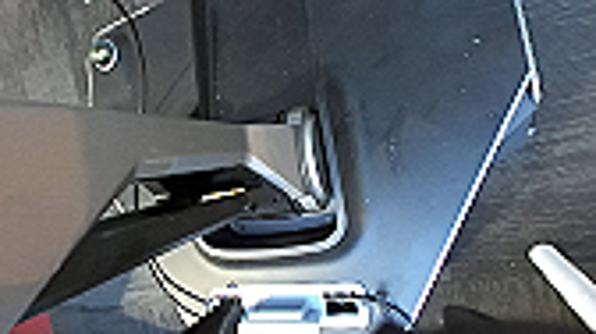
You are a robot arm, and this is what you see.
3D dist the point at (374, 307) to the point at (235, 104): 34.1 cm
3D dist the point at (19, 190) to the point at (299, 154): 24.0 cm
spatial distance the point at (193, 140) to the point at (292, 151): 13.6 cm
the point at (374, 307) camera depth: 37.5 cm
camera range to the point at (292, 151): 30.9 cm
